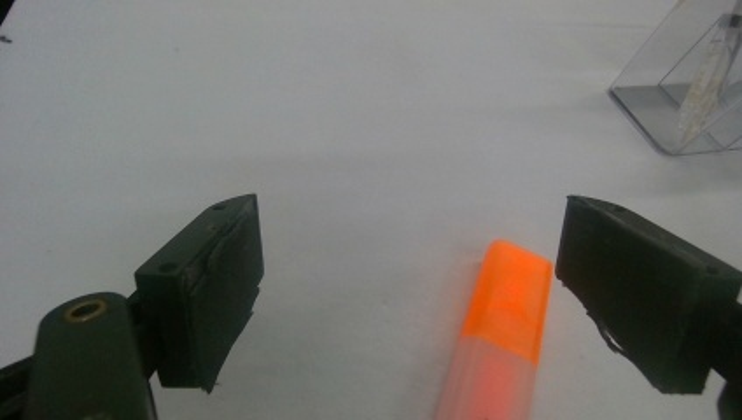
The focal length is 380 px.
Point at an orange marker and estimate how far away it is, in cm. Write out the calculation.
Position in the image: (487, 389)
Edge pixels: (462, 327), (539, 351)
Span in pixels = √((539 - 462)² + (351 - 327)²) = 81 px
Actual span ≈ 2.4 cm
Distance = focal length × actual span / span in pixels = 380 × 2.4 / 81 = 11.3 cm
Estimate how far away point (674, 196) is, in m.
0.193
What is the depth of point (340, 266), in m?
0.142
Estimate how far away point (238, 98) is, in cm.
18.4
